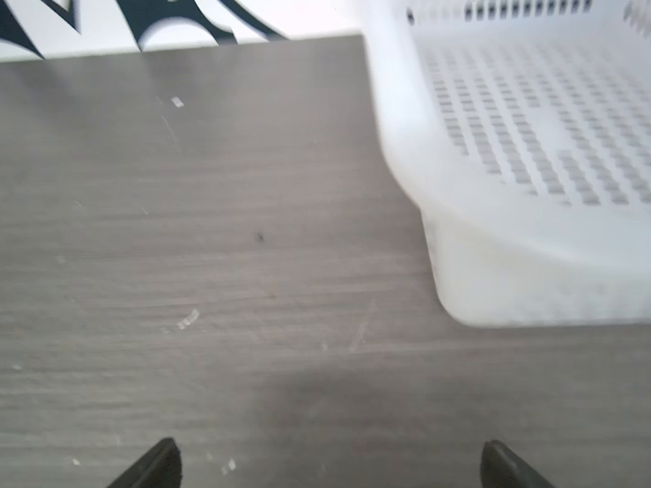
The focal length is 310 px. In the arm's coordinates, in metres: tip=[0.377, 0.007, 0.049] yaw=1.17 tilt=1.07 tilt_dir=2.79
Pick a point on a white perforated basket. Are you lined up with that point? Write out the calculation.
White perforated basket: pixel (586, 129)
Spot straight below the gripper: (339, 466)
Offset right in the picture ≈ 0.162 m
Offset up in the picture ≈ 0.170 m
Picture right, in the arm's axes = (cos(yaw), sin(yaw)) = (cos(1.17), sin(1.17)) = (0.390, 0.921)
Picture up, in the arm's axes = (-sin(yaw), cos(yaw)) = (-0.921, 0.390)
Move = offset right × picture right + offset up × picture up = 0.162 × (0.390, 0.921) + 0.170 × (-0.921, 0.390) = (-0.093, 0.216) m
Target = tip + move = (0.377, 0.007) + (-0.093, 0.216) = (0.284, 0.223) m
Distance to move = √((-0.093)² + 0.216²) = 0.235 m
Lined up (within 0.02 m)? 0.235 ≥ 0.02, so no
